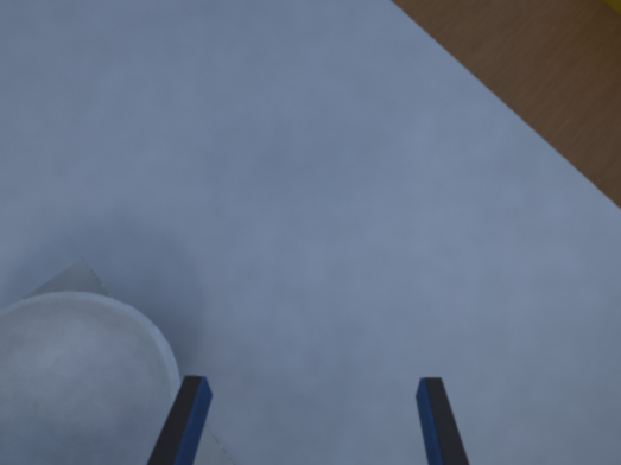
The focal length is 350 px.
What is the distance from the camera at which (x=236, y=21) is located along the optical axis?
0.899 ft

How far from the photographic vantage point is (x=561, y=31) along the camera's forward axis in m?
1.10

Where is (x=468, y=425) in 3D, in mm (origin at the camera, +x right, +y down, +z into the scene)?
(104, 126, 224)

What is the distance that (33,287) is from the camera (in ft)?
0.76

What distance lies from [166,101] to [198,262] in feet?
0.39

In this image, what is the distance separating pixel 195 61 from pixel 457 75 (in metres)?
0.20

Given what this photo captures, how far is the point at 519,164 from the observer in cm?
26.1

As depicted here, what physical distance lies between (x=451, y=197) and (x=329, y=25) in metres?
0.17

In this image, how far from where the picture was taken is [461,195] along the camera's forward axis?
0.25 meters

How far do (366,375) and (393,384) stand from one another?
19 mm

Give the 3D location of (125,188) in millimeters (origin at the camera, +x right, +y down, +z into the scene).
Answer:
(-123, -30, 246)

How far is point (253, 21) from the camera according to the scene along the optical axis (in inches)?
10.81

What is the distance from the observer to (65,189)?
244 millimetres

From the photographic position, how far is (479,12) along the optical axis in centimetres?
110.4
